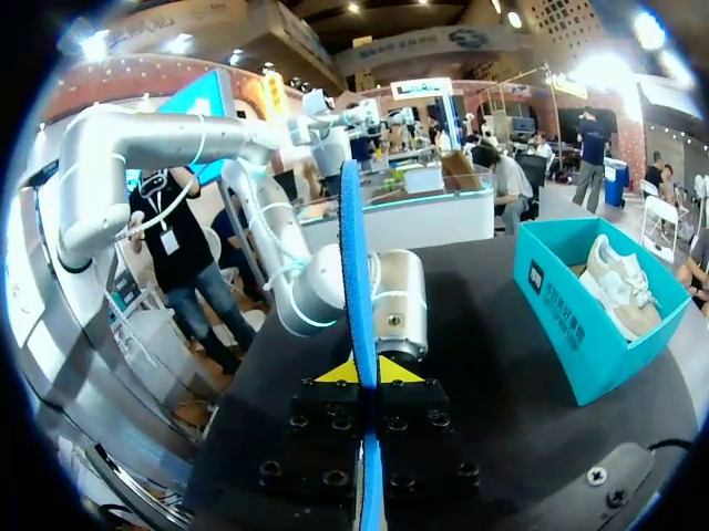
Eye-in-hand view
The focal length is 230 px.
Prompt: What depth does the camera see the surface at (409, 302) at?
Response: 13.1 in.

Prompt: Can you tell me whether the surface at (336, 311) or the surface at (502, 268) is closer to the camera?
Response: The surface at (336, 311).

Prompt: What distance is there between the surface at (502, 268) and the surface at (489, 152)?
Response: 56.7 in.

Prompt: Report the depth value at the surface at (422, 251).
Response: 27.9 in.

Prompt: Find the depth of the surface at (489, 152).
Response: 58.3 in.

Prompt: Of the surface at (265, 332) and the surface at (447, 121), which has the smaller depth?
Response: The surface at (265, 332).

